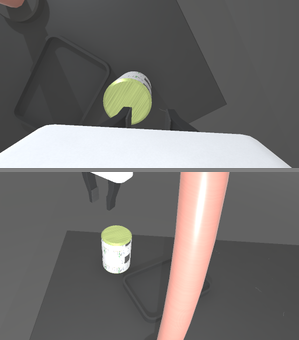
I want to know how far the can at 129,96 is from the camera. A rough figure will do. 0.24 metres
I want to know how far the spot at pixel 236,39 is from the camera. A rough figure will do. 1.24 metres
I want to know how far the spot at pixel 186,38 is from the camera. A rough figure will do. 0.33 metres
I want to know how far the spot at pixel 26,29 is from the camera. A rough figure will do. 0.33 metres
